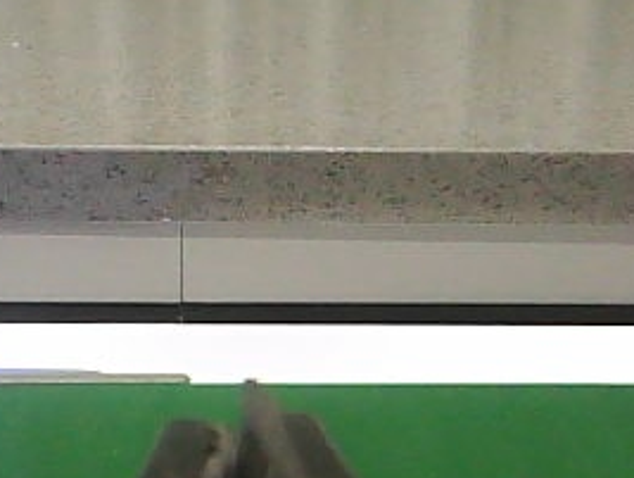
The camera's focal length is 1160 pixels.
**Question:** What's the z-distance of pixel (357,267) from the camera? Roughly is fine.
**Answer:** 24 inches.

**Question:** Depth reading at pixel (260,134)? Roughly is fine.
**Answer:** 23 inches.

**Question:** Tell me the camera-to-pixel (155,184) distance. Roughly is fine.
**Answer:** 22 inches.

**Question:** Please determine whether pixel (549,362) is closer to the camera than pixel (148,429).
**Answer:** No.

